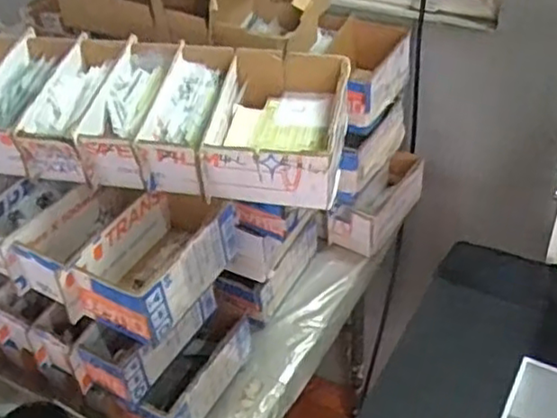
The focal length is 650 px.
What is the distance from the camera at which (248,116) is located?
2.424 feet

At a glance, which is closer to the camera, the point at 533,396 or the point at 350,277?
the point at 533,396

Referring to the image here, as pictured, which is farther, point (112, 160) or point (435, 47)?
point (435, 47)

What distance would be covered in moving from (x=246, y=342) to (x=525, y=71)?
0.525 m

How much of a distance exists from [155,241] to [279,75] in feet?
0.772

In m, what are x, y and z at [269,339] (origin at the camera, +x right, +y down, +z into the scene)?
(-0.011, 0.166, 0.833)

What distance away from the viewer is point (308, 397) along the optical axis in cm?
149.4

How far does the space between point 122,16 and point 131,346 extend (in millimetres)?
498

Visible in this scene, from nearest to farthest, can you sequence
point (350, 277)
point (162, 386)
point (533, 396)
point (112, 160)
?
point (533, 396)
point (112, 160)
point (162, 386)
point (350, 277)

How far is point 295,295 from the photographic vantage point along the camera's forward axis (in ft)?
2.891

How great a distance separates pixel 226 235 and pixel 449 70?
469mm

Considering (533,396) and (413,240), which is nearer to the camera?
(533,396)

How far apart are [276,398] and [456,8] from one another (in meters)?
0.573

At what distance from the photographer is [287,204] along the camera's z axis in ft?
2.203

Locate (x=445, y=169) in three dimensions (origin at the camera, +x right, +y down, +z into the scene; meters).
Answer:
(0.267, -0.063, 1.038)

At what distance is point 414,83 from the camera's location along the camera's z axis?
942 mm

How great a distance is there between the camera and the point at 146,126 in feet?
2.210

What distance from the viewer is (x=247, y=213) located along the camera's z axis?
73.1 centimetres

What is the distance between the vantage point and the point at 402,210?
38.07 inches

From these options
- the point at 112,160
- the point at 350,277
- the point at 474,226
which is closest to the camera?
the point at 112,160

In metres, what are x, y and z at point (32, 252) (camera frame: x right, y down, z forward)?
(-0.246, 0.044, 0.661)

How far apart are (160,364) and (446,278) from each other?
317 millimetres

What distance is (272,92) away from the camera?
0.752m
